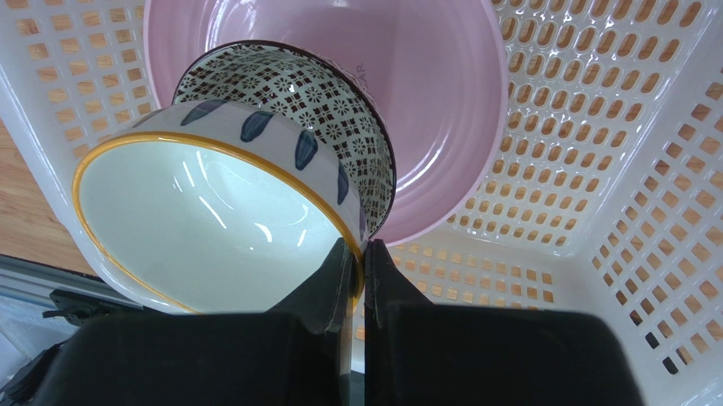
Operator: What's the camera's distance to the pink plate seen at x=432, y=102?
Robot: 21.5 cm
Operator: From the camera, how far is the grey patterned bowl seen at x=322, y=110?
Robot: 13.7 cm
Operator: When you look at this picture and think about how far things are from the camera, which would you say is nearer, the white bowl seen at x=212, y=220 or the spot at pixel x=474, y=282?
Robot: The white bowl seen at x=212, y=220
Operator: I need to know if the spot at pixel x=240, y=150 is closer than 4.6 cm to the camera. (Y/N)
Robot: N
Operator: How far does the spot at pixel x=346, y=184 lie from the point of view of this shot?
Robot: 12.0 cm
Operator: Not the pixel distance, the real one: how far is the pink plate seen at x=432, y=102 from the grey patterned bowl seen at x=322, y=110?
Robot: 10.0 cm
